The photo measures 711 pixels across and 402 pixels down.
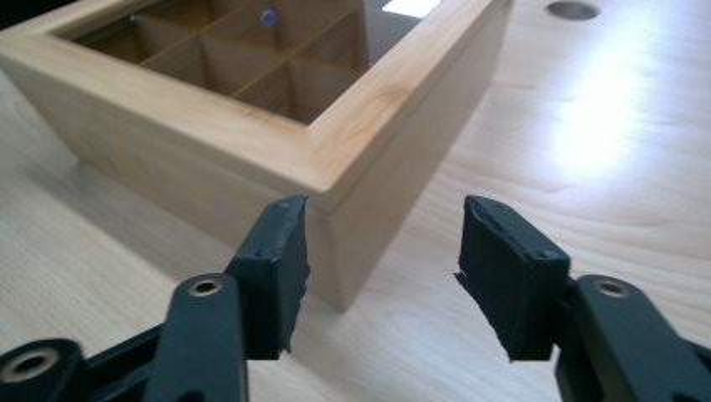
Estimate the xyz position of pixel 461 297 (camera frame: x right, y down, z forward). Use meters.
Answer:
(0.052, 0.047, 0.178)

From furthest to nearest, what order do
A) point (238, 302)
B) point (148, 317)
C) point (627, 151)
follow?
point (627, 151), point (148, 317), point (238, 302)

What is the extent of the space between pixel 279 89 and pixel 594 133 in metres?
0.214

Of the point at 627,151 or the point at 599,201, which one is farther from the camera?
the point at 627,151

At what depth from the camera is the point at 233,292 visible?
0.213 feet

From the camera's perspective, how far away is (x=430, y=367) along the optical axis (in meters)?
0.157

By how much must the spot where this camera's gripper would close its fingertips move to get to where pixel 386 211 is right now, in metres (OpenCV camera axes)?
(0.007, -0.001, 0.065)

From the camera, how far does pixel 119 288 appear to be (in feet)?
0.628

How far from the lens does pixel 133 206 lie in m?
0.230

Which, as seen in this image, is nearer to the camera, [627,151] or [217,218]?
[217,218]

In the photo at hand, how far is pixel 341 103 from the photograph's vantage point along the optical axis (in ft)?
0.495

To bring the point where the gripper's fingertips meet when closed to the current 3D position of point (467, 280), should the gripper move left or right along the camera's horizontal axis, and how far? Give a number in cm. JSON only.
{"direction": "right", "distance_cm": 2.0}

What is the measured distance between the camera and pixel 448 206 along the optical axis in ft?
0.706

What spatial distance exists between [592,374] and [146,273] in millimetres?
204

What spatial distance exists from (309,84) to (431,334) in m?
0.141

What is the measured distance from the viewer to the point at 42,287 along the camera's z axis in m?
0.195

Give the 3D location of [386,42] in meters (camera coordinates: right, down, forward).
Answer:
(0.020, -0.101, 0.233)

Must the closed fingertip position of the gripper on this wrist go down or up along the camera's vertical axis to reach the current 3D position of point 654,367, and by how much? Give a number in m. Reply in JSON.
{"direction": "down", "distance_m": 0.016}

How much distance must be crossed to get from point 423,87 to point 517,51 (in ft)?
0.721

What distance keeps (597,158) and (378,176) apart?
6.62 inches

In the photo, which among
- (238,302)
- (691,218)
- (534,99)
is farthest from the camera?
(534,99)

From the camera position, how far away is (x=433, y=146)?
210 millimetres

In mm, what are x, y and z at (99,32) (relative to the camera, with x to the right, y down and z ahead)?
(-164, -108, 232)

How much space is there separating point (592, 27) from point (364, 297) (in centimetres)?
35.6

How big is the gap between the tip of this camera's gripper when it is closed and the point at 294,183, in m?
0.036

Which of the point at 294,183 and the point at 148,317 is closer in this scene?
the point at 294,183

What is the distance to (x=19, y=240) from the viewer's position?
8.55 inches
